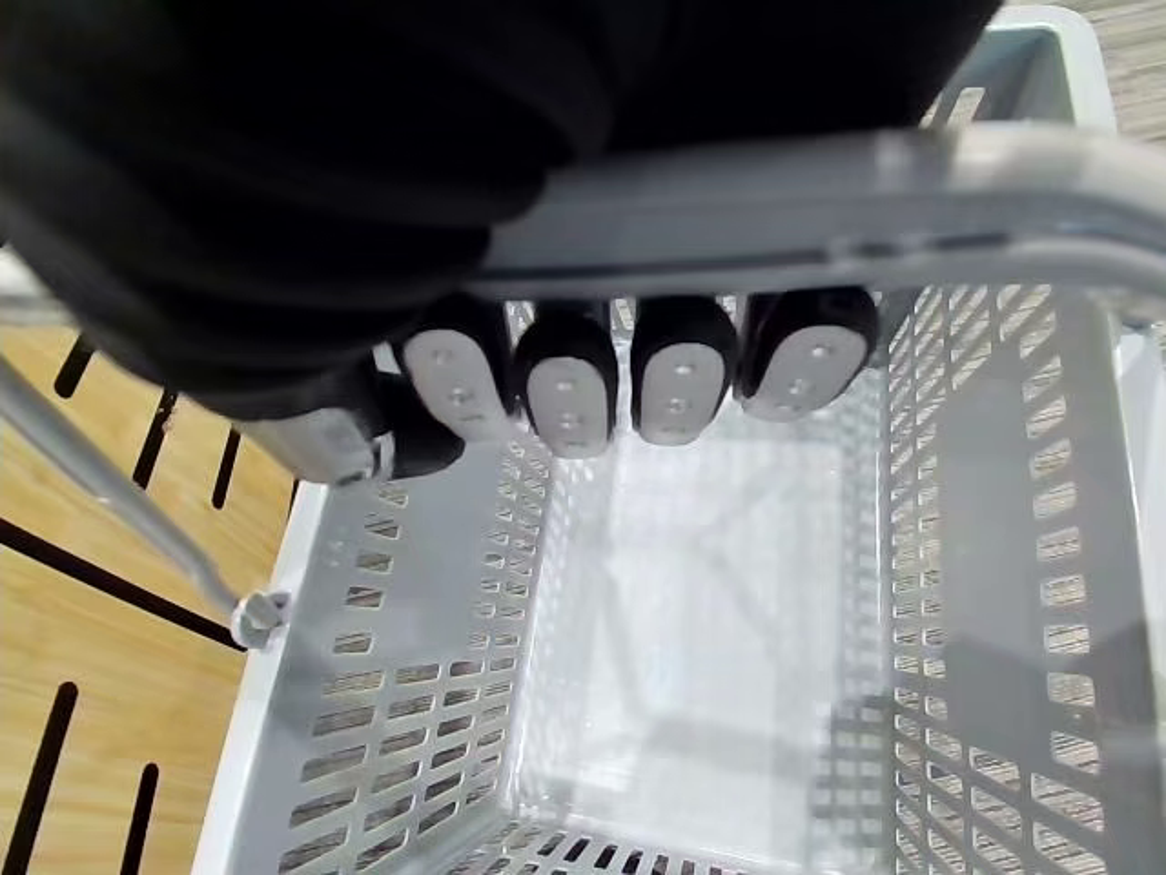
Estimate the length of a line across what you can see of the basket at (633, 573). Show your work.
True size ≈ 24.0 cm
Edge pixels: (276, 573), (1150, 573)
Size in the image = 1150 - 276 = 874 px
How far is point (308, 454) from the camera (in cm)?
8.7
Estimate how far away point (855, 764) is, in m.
0.295
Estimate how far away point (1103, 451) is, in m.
0.140
